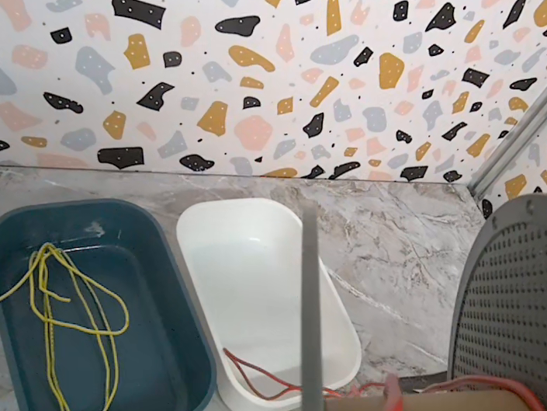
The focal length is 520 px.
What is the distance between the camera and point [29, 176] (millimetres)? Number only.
651

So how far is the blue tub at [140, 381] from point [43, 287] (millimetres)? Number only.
132

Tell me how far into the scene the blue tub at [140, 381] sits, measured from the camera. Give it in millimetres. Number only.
530

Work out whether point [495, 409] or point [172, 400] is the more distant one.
point [172, 400]

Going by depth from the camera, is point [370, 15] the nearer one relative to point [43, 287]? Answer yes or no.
no

